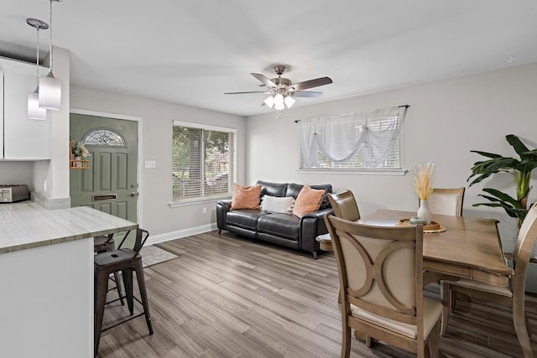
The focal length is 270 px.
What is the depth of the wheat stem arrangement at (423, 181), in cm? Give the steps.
Edge pixels: (424, 163), (422, 200)
Physical size ≈ 31.4 cm
Size in pixels = √((424 − 422)² + (200 − 163)²) = 37 px
Distance from the camera = focal length × physical size ÷ size in pixels = 270 × 31.4 ÷ 37 = 229.1 cm
